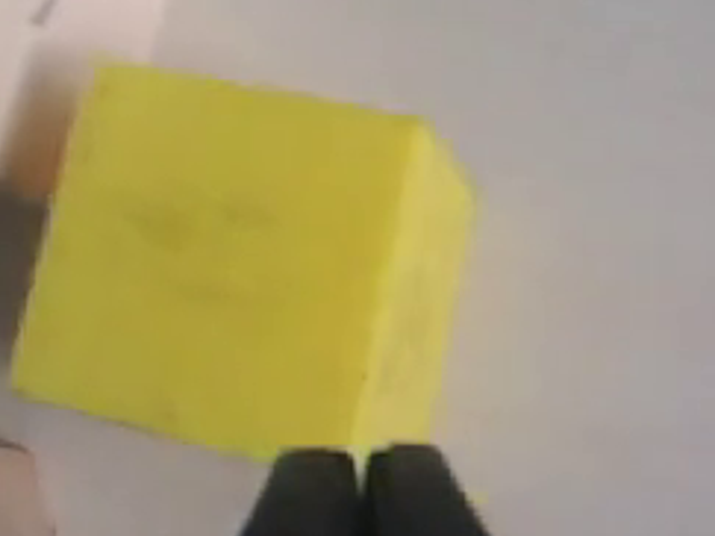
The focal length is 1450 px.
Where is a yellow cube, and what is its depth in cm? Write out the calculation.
Pixel: (245, 284)
Endpoints: (211, 446), (283, 91)
Apparent span = √((283 − 211)² + (446 − 91)²) = 362 px
Physical span ≈ 5.8 cm
Depth = focal length × physical span / apparent span = 1450 × 5.8 / 362 = 23.2 cm
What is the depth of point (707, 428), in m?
0.265
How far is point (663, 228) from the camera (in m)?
0.276
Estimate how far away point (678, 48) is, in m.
0.283
